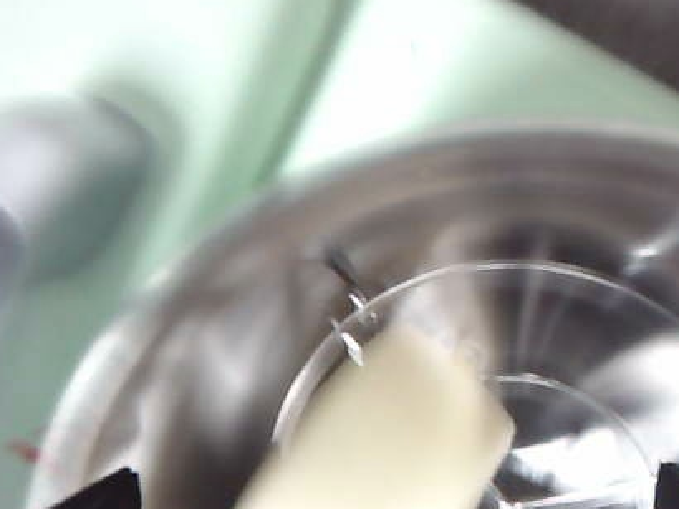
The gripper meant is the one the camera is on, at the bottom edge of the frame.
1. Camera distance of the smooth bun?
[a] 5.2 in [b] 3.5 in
a
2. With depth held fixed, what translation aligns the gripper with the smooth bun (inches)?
0.2 in to the left; 0.3 in down
